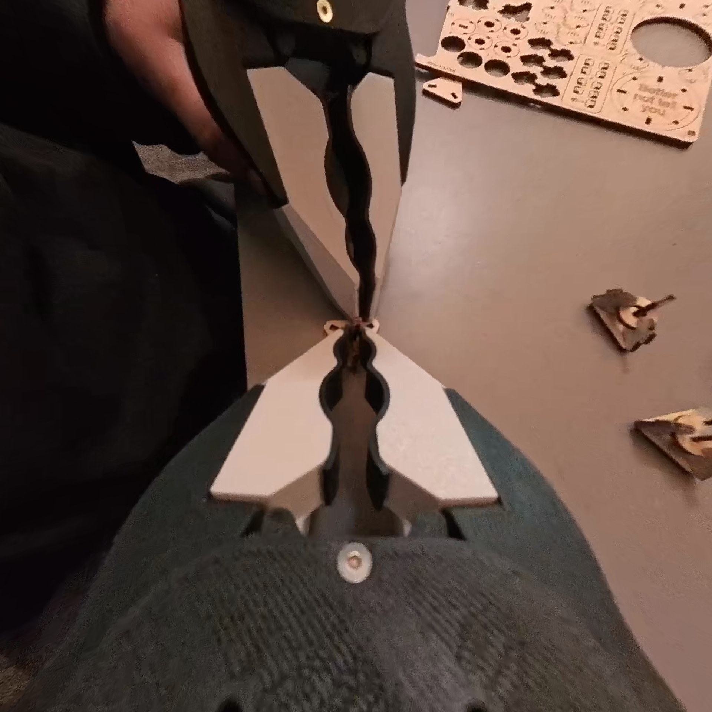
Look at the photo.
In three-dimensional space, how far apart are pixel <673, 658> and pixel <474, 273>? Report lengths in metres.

My estimate is 0.182 meters.

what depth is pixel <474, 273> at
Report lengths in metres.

That's 0.169 meters.

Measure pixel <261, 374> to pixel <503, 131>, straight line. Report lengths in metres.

Estimated: 0.219 meters.

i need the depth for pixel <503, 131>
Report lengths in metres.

I'd estimate 0.197 meters.

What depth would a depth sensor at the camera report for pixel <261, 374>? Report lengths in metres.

Somewhere near 0.157 meters.

